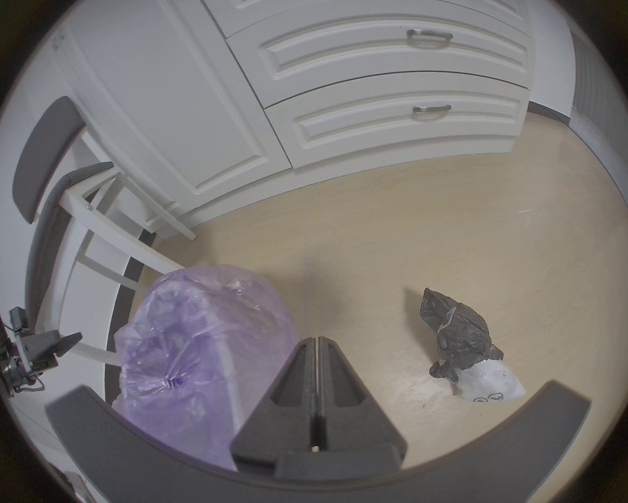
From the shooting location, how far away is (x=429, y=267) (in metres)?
0.298

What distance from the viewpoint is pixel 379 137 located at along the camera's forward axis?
37.6 centimetres

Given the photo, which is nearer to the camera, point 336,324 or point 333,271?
point 336,324

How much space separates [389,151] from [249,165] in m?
0.405

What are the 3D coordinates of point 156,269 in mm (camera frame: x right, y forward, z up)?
(-301, 251, -35)

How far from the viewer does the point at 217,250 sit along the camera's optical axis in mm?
529

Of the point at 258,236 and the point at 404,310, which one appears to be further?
the point at 258,236

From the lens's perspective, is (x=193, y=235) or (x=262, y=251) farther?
(x=193, y=235)

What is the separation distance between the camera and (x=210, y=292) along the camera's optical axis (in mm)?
117

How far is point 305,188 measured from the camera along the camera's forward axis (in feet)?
1.756

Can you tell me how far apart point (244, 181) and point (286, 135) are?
20.1 centimetres

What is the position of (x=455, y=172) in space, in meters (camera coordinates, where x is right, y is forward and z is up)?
(0.414, 0.380, 0.231)

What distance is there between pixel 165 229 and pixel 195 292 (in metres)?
0.834

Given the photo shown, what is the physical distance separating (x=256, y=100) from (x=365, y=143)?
0.287 m

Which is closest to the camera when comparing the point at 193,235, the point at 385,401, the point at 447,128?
the point at 385,401

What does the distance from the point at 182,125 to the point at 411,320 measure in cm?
67.5

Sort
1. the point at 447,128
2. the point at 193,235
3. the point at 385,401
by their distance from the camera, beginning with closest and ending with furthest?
the point at 385,401 → the point at 447,128 → the point at 193,235

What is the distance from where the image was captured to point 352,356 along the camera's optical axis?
271 mm

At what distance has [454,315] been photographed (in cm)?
17.3

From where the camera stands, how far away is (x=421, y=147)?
0.402 meters

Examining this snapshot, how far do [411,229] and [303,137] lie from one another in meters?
0.343

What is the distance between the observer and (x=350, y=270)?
13.91 inches

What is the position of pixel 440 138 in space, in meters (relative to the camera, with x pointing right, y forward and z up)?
(0.364, 0.364, 0.324)
